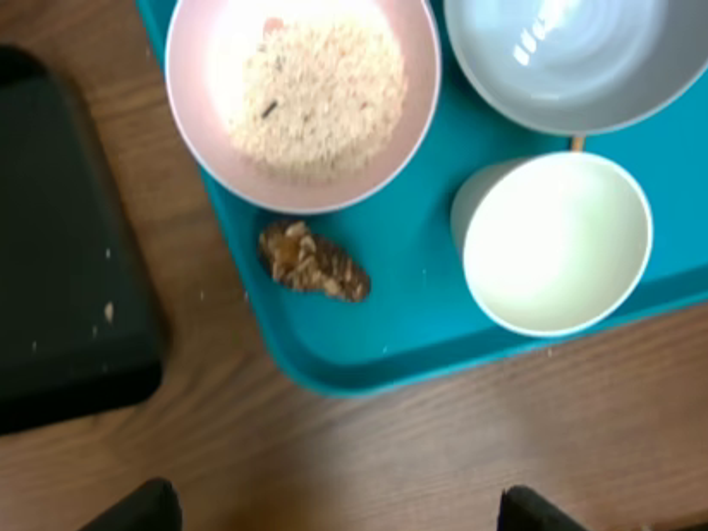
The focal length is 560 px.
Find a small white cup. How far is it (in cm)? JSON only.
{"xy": [550, 212], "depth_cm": 22.2}
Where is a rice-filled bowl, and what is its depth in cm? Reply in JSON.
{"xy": [306, 76], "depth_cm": 26.7}
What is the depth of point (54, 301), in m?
0.32
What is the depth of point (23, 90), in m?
0.28
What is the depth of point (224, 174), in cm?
25.9
